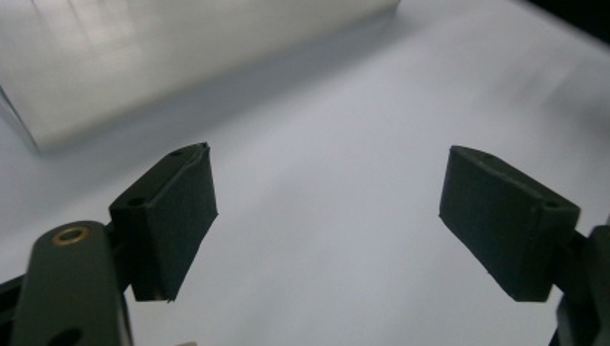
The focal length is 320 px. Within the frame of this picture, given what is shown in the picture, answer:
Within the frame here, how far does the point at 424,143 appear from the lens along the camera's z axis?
28.5cm

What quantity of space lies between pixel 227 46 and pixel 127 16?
0.09 metres

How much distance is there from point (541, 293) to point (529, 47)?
0.47m

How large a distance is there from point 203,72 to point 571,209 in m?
0.26

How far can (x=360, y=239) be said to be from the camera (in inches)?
8.69

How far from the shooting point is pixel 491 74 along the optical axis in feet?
1.21

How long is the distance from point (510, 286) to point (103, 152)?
24.2cm

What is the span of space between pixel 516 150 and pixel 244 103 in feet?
0.85

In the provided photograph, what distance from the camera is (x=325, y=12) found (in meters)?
0.35

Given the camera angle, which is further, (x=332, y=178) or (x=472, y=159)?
(x=332, y=178)

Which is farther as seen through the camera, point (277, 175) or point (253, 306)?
point (277, 175)

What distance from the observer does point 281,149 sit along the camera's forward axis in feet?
0.82

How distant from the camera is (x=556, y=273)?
0.07 meters

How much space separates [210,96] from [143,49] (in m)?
0.07

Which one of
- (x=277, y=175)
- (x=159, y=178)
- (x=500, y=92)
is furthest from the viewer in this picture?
(x=500, y=92)

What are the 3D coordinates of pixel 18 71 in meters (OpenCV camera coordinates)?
(-0.206, -0.073, 0.229)

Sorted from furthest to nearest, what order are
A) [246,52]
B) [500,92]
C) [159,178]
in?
1. [500,92]
2. [246,52]
3. [159,178]

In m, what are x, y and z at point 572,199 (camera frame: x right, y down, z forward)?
(0.239, 0.024, 0.281)

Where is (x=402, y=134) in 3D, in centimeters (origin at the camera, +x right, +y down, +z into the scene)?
(8.7, -3.4, 28.6)

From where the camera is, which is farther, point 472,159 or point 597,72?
point 597,72

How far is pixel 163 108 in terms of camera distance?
0.25 metres

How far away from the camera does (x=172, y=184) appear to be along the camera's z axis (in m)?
0.08

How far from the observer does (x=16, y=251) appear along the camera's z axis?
17.7 cm
